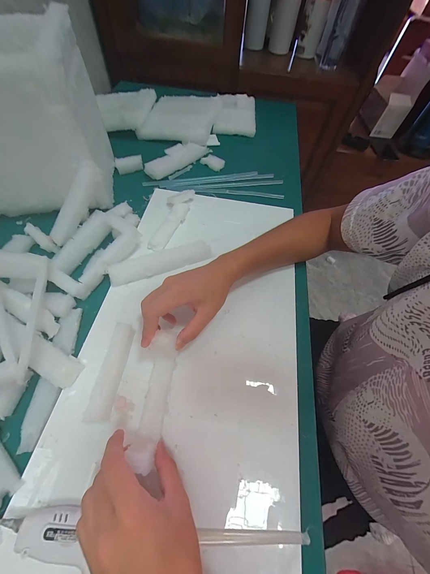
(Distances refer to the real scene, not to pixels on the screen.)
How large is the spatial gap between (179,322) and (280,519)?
250mm

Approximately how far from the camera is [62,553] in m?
0.204

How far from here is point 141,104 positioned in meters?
0.616

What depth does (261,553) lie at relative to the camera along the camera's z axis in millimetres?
223

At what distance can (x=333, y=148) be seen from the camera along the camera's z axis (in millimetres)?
904

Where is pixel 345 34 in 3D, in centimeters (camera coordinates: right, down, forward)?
(40.9, -78.8, 71.4)

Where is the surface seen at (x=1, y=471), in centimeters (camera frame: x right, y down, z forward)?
(-22.9, 19.7, 24.5)

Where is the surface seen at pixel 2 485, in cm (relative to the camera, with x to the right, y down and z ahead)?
(-22.1, 20.6, 23.7)

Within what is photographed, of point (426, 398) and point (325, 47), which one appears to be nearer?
point (426, 398)

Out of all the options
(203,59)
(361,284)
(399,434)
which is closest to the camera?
(399,434)

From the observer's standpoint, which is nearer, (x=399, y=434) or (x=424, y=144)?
(x=399, y=434)

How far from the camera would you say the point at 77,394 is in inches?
11.39

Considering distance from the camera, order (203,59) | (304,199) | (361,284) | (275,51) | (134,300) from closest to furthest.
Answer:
(134,300), (203,59), (275,51), (304,199), (361,284)

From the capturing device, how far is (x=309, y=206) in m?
1.089

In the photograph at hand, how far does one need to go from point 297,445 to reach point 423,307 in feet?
0.673

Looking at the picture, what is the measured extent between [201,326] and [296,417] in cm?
16.6

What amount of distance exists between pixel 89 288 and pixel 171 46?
2.990 ft

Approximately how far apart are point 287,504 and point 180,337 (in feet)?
0.698

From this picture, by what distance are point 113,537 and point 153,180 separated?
0.550 m

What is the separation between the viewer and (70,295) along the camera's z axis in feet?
1.128

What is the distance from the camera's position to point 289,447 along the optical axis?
273mm

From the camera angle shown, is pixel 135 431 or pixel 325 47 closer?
pixel 135 431

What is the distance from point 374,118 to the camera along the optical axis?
1128 millimetres
